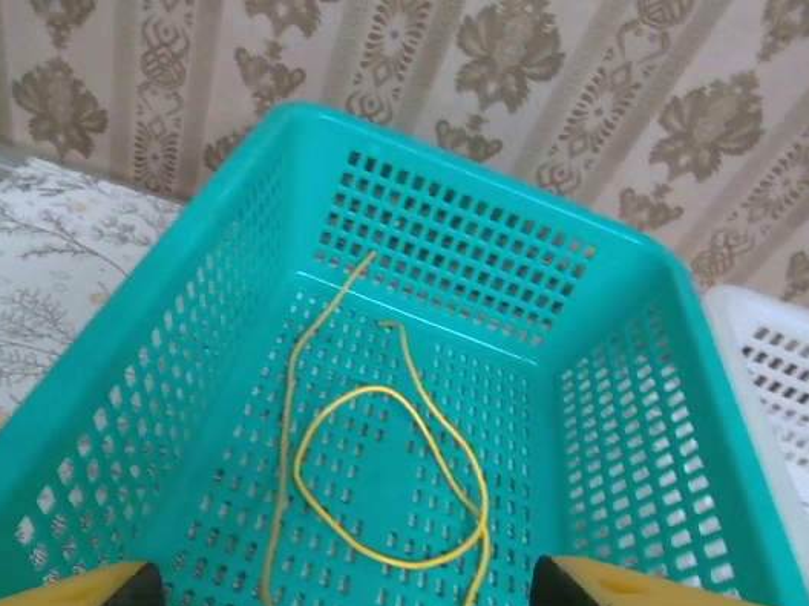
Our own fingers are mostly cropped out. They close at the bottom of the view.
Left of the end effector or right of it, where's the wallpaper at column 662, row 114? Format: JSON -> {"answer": "right"}
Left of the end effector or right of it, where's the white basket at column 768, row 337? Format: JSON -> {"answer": "right"}
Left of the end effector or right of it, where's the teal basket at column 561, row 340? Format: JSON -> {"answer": "right"}
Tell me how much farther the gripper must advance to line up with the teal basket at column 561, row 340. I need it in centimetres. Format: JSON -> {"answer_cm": 29.9}
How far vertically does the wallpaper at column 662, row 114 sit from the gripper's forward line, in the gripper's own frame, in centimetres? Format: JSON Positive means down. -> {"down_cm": -5.3}
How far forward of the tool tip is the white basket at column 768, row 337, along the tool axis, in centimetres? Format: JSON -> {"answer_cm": 26.4}
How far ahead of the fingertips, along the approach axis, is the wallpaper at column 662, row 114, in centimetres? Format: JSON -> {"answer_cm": 34.5}
